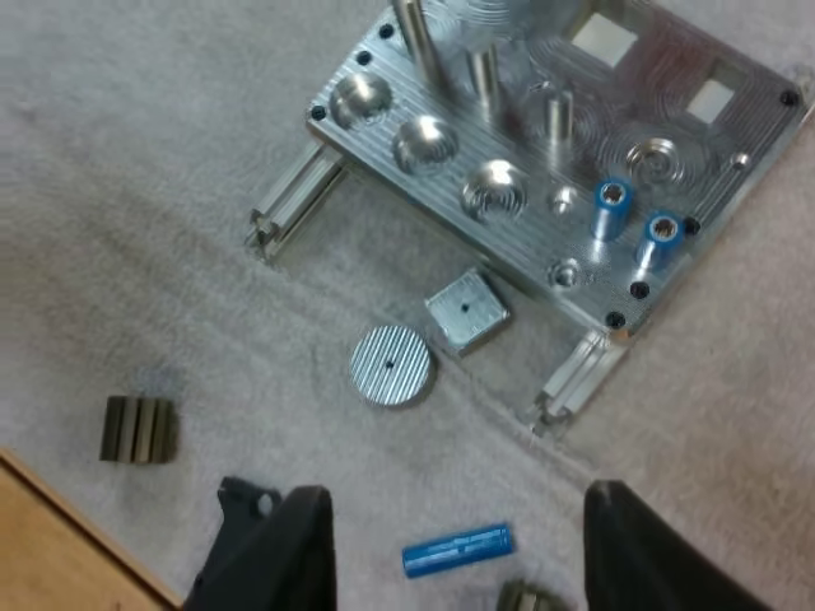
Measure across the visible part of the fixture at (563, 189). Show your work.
Real size ≈ 24.7 cm
Opposite edges: (349, 54), (689, 269)
Apparent size = √((689 - 349)² + (269 - 54)²) = 402 px
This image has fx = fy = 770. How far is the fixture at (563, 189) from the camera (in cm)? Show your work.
Depth = focal length × real size / apparent size = 770 × 24.7 / 402 = 47.3 cm
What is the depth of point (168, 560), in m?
0.495
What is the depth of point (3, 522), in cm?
51.9
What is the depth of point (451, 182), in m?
0.463
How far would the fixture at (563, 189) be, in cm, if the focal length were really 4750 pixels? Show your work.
Depth = focal length × real size / apparent size = 4750 × 24.7 / 402 = 291.9 cm
